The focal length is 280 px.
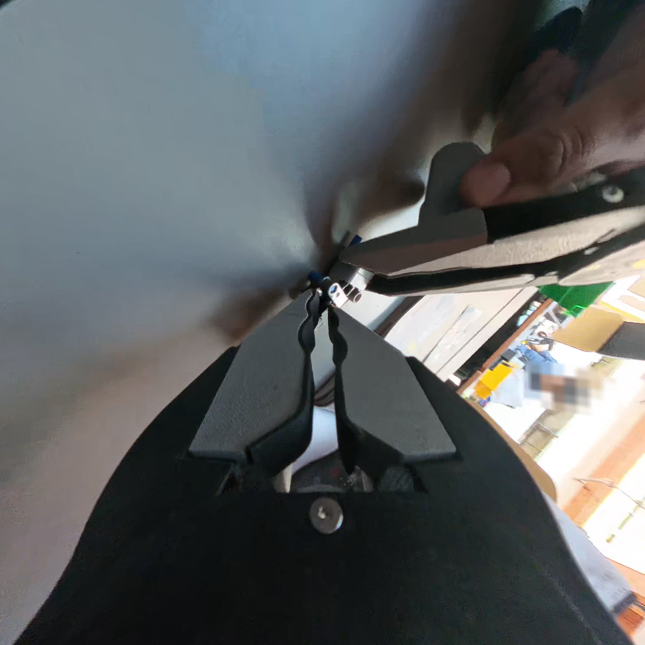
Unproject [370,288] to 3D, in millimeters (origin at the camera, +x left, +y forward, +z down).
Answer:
(-28, 162, -20)

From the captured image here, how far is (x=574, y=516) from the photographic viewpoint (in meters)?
3.937

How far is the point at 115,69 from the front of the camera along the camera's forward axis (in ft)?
0.213

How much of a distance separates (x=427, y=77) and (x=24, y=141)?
0.141 metres

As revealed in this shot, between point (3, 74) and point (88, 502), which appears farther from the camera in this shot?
point (88, 502)

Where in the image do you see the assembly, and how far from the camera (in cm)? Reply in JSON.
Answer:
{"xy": [339, 291], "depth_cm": 14.4}

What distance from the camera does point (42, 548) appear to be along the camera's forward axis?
144mm

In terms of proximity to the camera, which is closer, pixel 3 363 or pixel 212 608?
pixel 212 608

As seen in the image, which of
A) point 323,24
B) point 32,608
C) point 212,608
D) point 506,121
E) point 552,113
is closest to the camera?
point 212,608

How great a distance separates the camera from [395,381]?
83 millimetres

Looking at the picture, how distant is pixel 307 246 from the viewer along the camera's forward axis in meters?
0.134

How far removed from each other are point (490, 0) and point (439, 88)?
3.3 cm

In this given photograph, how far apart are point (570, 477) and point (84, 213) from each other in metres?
6.058

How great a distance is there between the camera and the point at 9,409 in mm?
94

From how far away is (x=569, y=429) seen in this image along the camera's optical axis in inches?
166.14

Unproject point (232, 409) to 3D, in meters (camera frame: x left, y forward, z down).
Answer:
(0.024, 0.074, 0.023)

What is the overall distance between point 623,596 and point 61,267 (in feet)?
2.635

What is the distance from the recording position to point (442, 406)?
0.248ft
